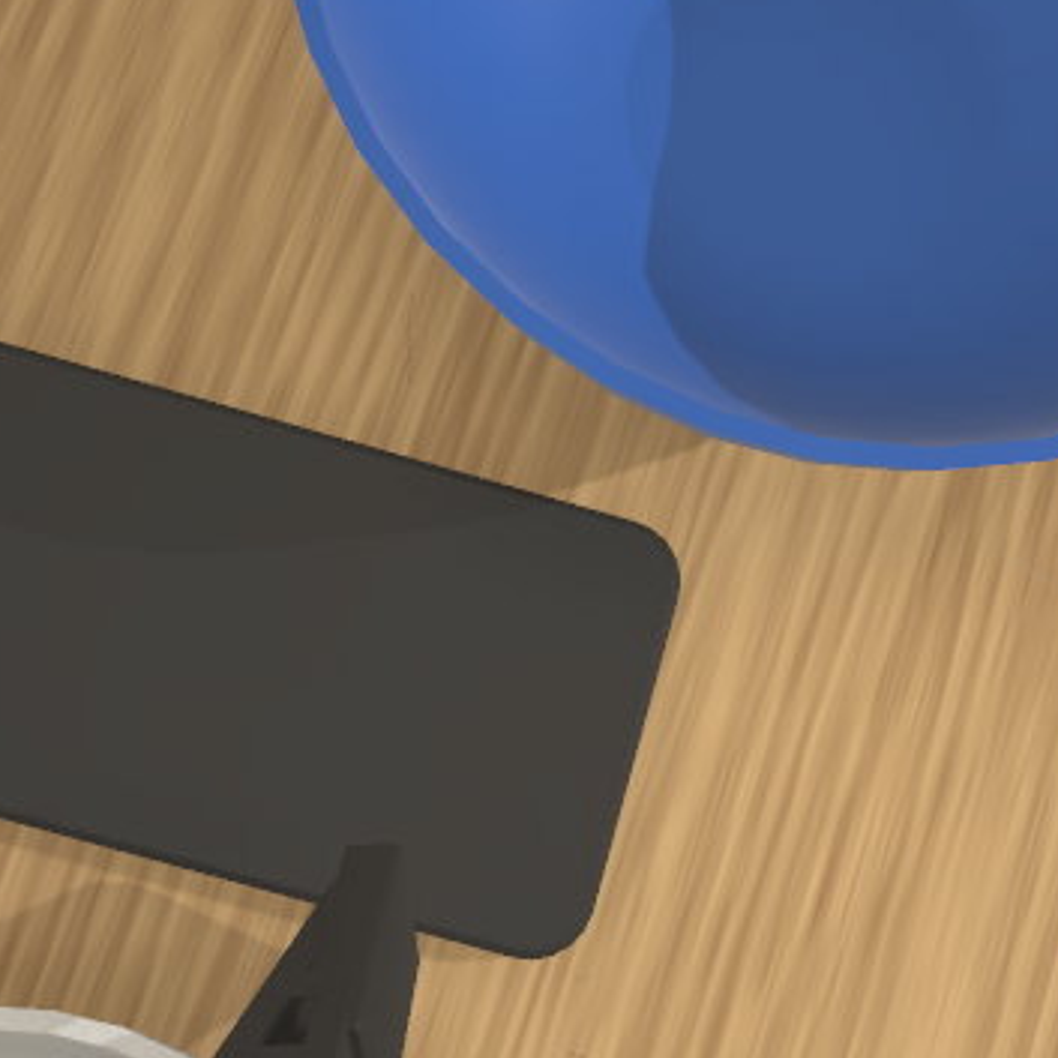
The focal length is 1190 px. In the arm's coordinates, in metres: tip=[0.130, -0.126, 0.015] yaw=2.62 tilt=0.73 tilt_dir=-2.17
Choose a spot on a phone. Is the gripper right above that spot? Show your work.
Phone: at (169, 624)
Where the gripper would land if it went straight down: (702, 884)
Gap right in the image ≈ -0.087 m
Gap up in the image ≈ 0.043 m
Image right, in the arm's axes = (cos(yaw), sin(yaw)) = (cos(2.62), sin(2.62)) = (-0.867, 0.498)
Image up, in the arm's axes = (-sin(yaw), cos(yaw)) = (-0.498, -0.867)
Move = gap right × image right + gap up × image up = -0.087 × (-0.867, 0.498) + 0.043 × (-0.498, -0.867) = (0.054, -0.081) m
Target = tip + move = (0.130, -0.126) + (0.054, -0.081) = (0.184, -0.207) m
Length of the move = √(0.054² + (-0.081)²) = 0.097 m
Lined up (within 0.02 m)? 0.097 ≥ 0.02, so no
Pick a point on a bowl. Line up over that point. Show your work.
Bowl: at (909, 187)
Where the gripper would land if it went straight down: (702, 884)
Gap right in the image ≈ 0.039 m
Gap up in the image ≈ 0.123 m
Image right, in the arm's axes = (cos(yaw), sin(yaw)) = (cos(2.62), sin(2.62)) = (-0.867, 0.498)
Image up, in the arm's axes = (-sin(yaw), cos(yaw)) = (-0.498, -0.867)
Move = gap right × image right + gap up × image up = 0.039 × (-0.867, 0.498) + 0.123 × (-0.498, -0.867) = (-0.095, -0.087) m
Target = tip + move = (0.130, -0.126) + (-0.095, -0.087) = (0.035, -0.213) m
Length of the move = √((-0.095)² + (-0.087)²) = 0.129 m
Lined up already (within 0.02 m)? 0.129 ≥ 0.02, so no
